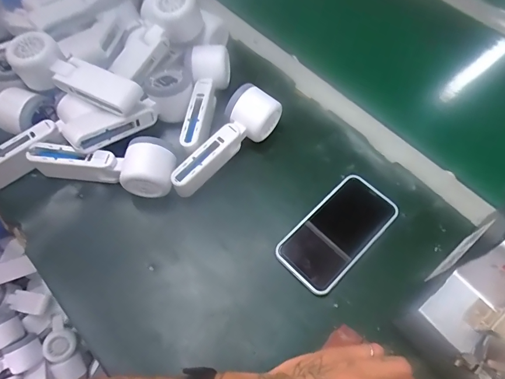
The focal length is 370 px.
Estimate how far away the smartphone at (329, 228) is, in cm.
42.4
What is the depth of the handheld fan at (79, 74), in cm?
43.4
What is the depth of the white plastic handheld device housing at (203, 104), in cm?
47.5
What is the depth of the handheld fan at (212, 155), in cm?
45.0
